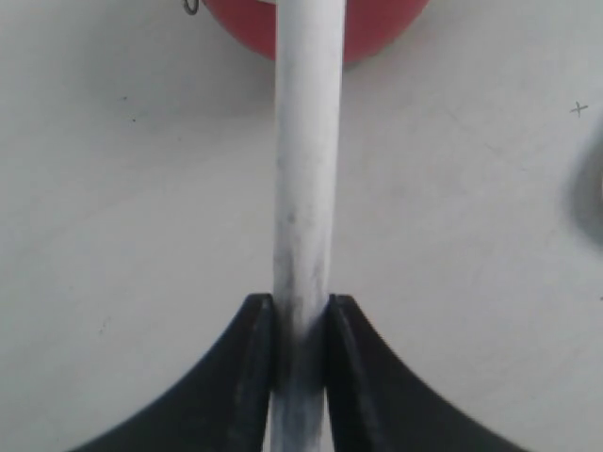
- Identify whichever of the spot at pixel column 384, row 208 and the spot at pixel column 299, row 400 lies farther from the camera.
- the spot at pixel column 384, row 208
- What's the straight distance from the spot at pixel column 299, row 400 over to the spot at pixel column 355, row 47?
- around 7 inches
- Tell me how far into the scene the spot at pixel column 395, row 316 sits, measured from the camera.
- around 11 inches
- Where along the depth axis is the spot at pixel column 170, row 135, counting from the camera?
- around 12 inches
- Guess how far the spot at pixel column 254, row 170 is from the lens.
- around 12 inches
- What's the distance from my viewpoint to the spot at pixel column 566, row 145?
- around 11 inches
